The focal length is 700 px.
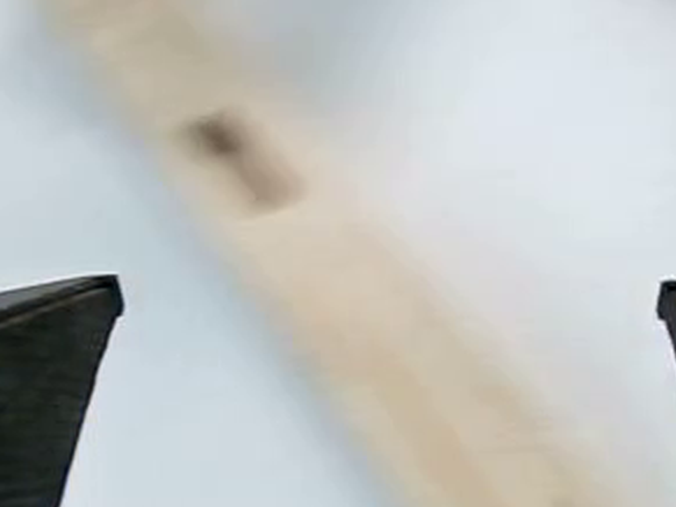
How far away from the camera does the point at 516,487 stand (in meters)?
0.138

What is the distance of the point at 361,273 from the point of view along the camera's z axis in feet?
0.528

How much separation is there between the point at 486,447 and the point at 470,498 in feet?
0.034

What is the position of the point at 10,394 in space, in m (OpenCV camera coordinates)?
(-0.034, 0.015, 0.076)

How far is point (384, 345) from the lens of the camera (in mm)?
153

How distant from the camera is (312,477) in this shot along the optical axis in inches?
5.98

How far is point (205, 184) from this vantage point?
0.177m

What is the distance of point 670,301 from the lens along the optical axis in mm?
94

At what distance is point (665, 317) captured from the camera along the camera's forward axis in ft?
0.311

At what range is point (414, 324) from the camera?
15.4 centimetres

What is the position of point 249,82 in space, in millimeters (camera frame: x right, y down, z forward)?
(-23, -45, 187)

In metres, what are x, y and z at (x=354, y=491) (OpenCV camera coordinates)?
(0.004, 0.051, 0.150)

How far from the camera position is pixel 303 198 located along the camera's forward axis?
0.171 m
